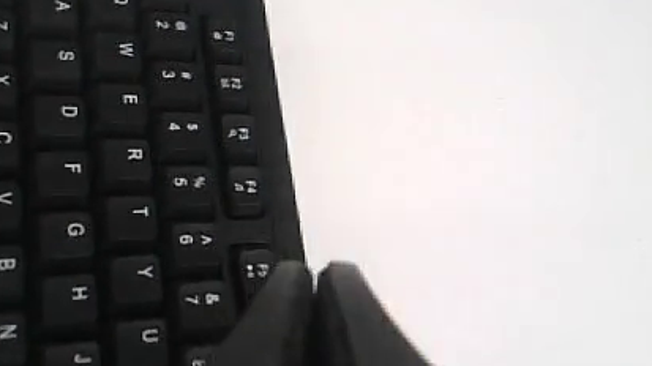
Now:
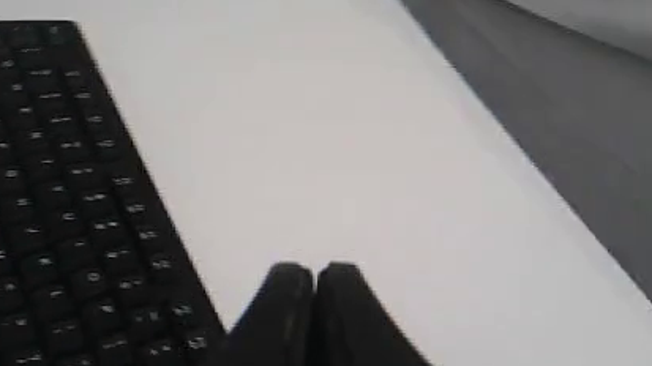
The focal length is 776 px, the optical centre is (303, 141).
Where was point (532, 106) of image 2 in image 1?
out of view
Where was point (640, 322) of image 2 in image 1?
out of view
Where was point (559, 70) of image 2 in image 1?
out of view
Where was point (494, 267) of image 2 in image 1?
out of view
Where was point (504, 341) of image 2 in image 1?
out of view
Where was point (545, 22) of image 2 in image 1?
out of view
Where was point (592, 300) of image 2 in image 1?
out of view
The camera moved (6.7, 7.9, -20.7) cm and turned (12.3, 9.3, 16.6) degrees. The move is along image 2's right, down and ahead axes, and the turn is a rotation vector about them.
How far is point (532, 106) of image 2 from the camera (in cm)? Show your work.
Match in image 1: out of view, so can't triangulate
Estimated depth ≈ 107.8 cm
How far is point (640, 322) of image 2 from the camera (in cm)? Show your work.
Match in image 1: out of view, so can't triangulate
Estimated depth ≈ 58.4 cm
